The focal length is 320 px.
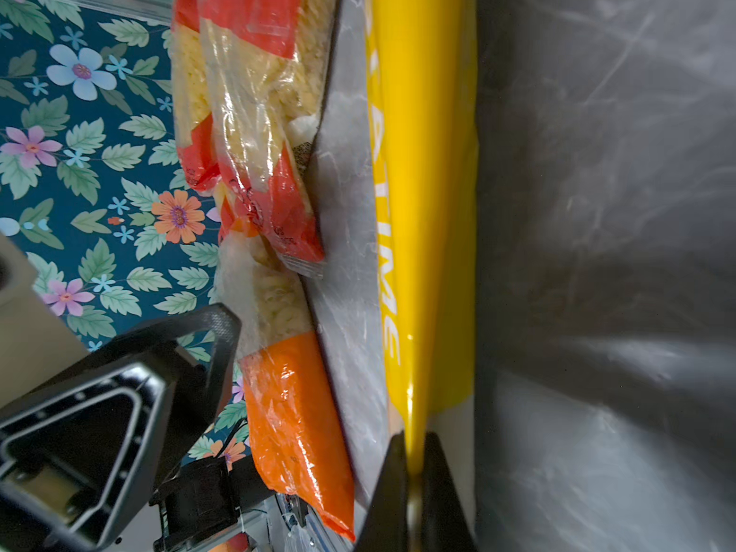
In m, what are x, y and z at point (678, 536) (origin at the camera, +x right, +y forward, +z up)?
(0.079, 0.072, -0.063)

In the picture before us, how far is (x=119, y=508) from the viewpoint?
0.136 m

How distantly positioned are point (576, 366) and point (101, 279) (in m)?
0.814

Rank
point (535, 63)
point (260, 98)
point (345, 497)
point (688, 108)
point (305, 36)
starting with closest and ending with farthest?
1. point (688, 108)
2. point (535, 63)
3. point (305, 36)
4. point (260, 98)
5. point (345, 497)

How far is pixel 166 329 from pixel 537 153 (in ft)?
0.586

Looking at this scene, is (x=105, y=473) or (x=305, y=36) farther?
(x=305, y=36)

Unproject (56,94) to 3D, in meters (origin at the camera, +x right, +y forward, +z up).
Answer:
(-0.544, 0.638, 0.301)

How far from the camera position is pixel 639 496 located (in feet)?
0.259

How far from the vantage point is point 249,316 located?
29.7cm

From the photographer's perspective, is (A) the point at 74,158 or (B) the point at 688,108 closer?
(B) the point at 688,108

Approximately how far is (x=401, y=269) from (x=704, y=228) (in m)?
0.068

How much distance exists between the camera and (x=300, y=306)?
285 millimetres

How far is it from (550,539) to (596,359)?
71 mm

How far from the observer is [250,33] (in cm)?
16.9

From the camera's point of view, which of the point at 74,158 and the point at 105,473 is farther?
the point at 74,158

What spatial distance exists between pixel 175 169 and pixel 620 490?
33.06 inches

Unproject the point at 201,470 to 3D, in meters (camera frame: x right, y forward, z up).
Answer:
(-0.216, 0.460, -0.241)

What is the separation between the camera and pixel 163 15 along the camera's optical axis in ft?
2.260

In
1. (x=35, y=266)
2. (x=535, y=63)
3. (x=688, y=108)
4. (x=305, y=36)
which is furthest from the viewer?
(x=35, y=266)

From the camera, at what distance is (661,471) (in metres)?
0.073

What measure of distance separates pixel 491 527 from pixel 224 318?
14.8cm

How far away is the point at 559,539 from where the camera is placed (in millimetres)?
104

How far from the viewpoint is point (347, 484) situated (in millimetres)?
261
